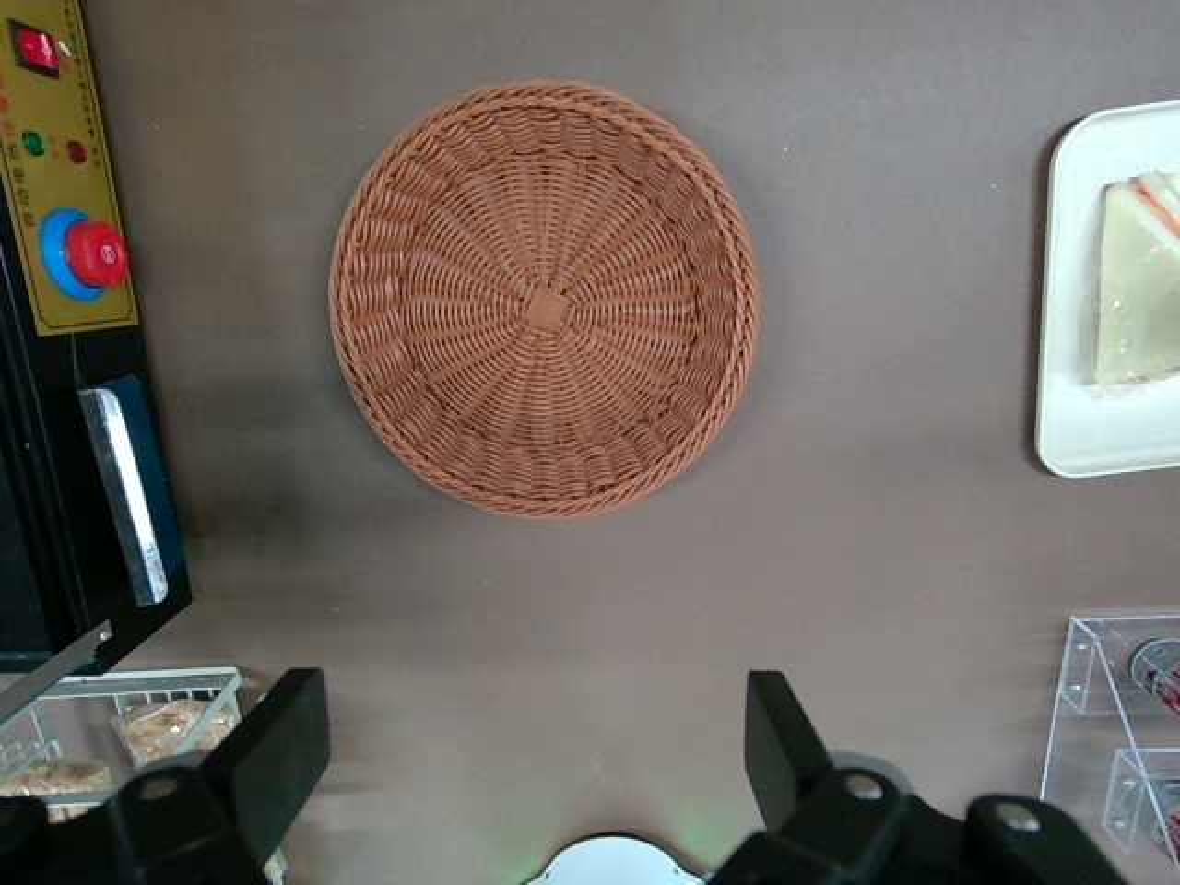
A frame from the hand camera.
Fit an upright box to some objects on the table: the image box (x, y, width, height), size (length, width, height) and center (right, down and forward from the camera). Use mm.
1. round wicker basket: [330, 83, 428, 435]; [283, 281, 59]; [-32, -93, 512] mm

